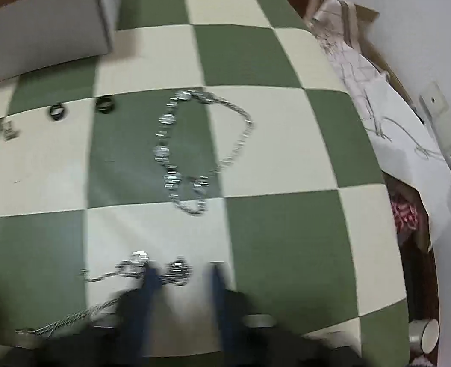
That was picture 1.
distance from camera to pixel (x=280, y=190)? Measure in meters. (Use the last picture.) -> 0.153
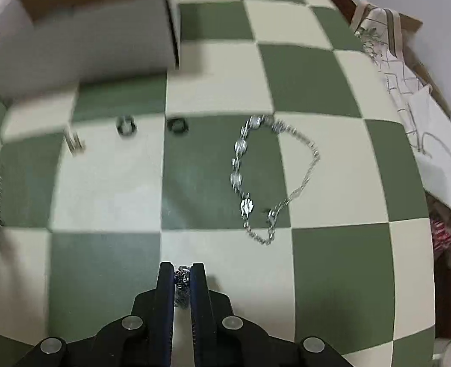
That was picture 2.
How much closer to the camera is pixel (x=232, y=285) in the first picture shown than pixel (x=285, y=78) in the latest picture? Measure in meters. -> 0.069
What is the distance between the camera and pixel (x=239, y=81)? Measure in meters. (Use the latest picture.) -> 0.193
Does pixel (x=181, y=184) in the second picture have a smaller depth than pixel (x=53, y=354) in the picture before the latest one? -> No.
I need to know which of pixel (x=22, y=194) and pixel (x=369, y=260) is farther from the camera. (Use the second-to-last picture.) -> pixel (x=369, y=260)
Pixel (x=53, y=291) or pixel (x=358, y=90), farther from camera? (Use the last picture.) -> pixel (x=358, y=90)
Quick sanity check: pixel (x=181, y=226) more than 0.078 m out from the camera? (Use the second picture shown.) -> Yes.
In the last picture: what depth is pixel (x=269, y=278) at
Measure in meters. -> 0.142
